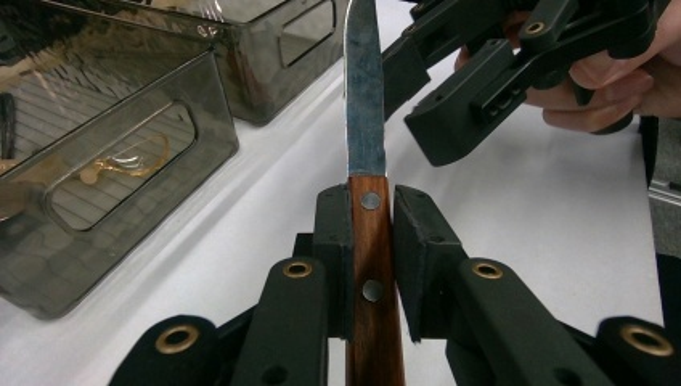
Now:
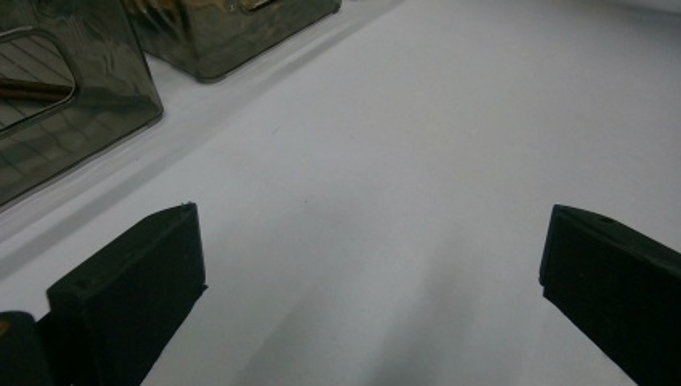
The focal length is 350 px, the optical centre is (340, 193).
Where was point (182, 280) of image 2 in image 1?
on the gripper
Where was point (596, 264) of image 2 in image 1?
on the gripper
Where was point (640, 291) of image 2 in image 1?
on the gripper
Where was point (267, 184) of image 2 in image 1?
out of view
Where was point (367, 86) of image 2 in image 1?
[257, 283]
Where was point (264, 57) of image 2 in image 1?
[134, 254]
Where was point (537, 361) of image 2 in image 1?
out of view
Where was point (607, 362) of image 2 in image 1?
out of view
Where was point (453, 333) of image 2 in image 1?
out of view
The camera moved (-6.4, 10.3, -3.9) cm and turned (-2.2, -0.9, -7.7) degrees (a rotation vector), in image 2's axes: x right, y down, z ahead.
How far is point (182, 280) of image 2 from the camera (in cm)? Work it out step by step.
In image 1: it moves with the camera, so can't triangulate
Depth ≈ 7.7 cm
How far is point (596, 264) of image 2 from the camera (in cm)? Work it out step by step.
In image 1: it moves with the camera, so can't triangulate
Depth ≈ 6.8 cm
